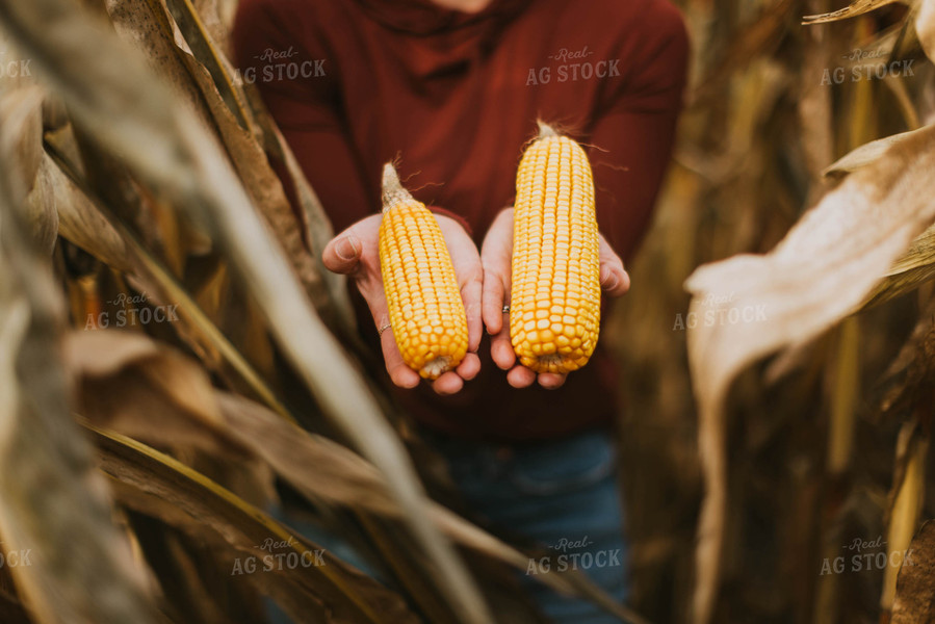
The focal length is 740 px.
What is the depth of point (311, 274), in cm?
60.4
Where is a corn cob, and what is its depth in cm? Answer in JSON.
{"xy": [555, 258], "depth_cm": 53.0}
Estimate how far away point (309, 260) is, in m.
0.601
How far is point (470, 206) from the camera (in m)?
0.594
